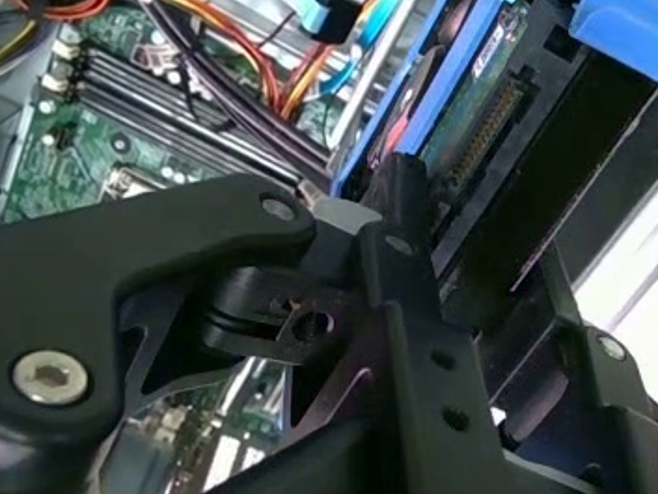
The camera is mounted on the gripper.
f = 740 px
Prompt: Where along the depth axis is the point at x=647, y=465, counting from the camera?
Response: Its depth is about 8.7 cm.

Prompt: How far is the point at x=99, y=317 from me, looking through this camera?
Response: 7.9 cm from the camera.

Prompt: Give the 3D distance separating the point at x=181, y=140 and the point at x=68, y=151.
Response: 7.0 cm or so.

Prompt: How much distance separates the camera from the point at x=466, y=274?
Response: It's 13.4 cm away.

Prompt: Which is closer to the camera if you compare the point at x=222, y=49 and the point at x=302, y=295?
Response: The point at x=302, y=295, it seems.

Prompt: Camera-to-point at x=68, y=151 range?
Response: That's 44.6 cm.

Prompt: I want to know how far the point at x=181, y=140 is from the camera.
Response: Maybe 42.9 cm.

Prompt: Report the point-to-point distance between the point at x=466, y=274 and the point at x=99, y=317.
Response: It's about 7.4 cm.

